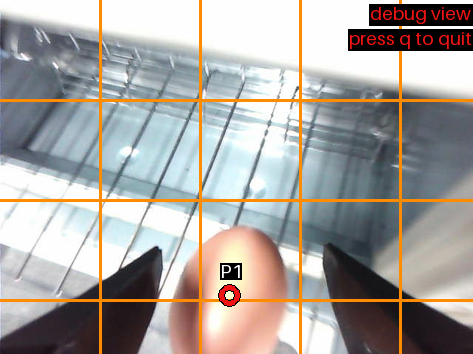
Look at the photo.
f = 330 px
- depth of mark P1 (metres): 0.109
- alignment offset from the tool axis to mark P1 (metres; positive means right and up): [-0.005, -0.004]
